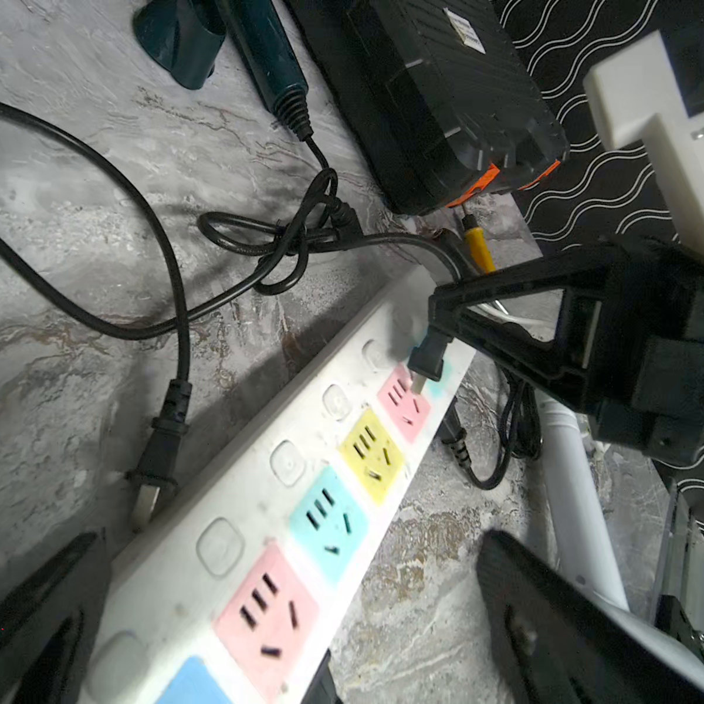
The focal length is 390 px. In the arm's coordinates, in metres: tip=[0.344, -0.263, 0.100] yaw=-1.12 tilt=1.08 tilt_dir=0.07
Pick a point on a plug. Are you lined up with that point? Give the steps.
Plug: pixel (154, 470)
Spot straight below the gripper: (208, 556)
Error right in the image ≈ -0.018 m
Error up in the image ≈ 0.028 m
Image right, in the arm's axes = (cos(yaw), sin(yaw)) = (cos(-1.12), sin(-1.12)) = (0.436, -0.900)
Image up, in the arm's axes = (-sin(yaw), cos(yaw)) = (0.900, 0.436)
Move = error right * image right + error up * image up = -0.018 * (0.436, -0.900) + 0.028 * (0.900, 0.436) = (0.017, 0.028) m
Target = tip + move = (0.344, -0.263) + (0.017, 0.028) = (0.361, -0.235) m
Length of the move = sqrt(0.017^2 + 0.028^2) = 0.033 m
Lined up (within 0.02 m)? 0.033 >= 0.02, so no
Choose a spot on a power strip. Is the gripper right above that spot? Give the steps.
Power strip: pixel (236, 585)
Spot straight below the gripper: (208, 556)
Error right in the image ≈ 0.011 m
Error up in the image ≈ -0.007 m
Image right, in the arm's axes = (cos(yaw), sin(yaw)) = (cos(-1.12), sin(-1.12)) = (0.436, -0.900)
Image up, in the arm's axes = (-sin(yaw), cos(yaw)) = (0.900, 0.436)
Move = error right * image right + error up * image up = 0.011 * (0.436, -0.900) + (-0.007) * (0.900, 0.436) = (-0.002, -0.013) m
Target = tip + move = (0.344, -0.263) + (-0.002, -0.013) = (0.342, -0.276) m
Length of the move = sqrt((-0.002)^2 + (-0.013)^2) = 0.013 m
Lined up (within 0.02 m)? 0.013 < 0.02, so yes
